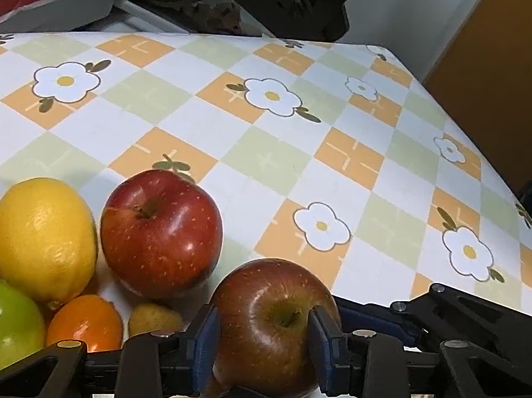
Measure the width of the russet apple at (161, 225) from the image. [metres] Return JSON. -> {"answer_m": 0.059}
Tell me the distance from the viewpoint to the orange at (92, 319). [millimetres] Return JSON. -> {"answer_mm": 174}
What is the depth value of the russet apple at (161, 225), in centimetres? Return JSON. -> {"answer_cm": 18.7}
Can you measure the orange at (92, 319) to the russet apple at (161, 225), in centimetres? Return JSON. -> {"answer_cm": 5.3}
